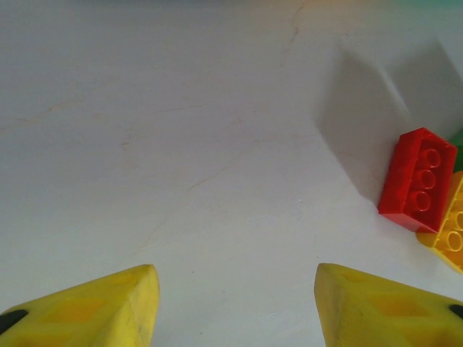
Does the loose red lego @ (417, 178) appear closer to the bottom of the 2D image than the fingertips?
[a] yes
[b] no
[b] no
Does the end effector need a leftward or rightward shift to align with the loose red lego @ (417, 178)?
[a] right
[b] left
[a] right
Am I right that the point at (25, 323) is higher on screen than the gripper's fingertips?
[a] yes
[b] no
[b] no
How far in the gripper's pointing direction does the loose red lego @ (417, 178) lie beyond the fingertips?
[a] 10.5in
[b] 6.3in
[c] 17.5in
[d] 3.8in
[d] 3.8in
